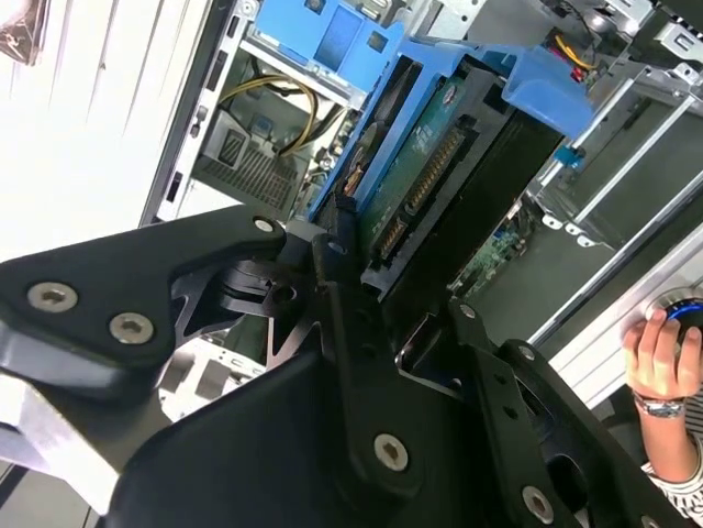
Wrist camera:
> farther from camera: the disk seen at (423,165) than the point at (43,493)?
Nope
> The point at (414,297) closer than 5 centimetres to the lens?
Nope
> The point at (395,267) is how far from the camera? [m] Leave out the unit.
0.12
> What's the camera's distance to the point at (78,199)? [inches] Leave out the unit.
21
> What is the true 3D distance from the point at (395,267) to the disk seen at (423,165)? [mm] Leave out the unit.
29
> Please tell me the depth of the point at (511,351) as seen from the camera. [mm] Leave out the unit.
118
